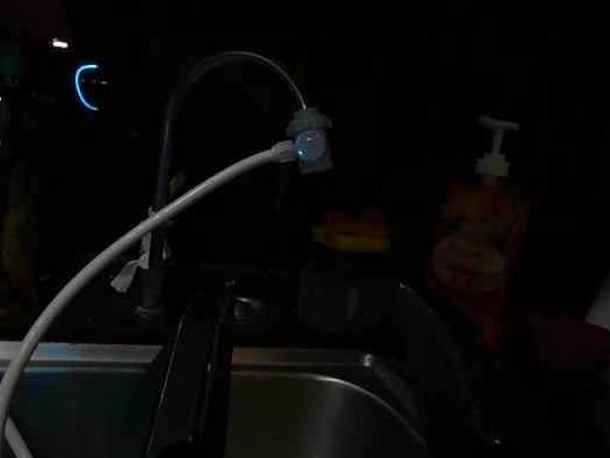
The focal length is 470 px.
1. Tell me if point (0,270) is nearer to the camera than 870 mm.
yes
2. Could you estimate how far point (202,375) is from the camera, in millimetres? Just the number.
74
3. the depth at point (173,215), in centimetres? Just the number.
40.9
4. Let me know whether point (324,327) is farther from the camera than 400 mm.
yes
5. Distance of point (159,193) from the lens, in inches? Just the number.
19.8
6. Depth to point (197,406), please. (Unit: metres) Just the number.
0.069
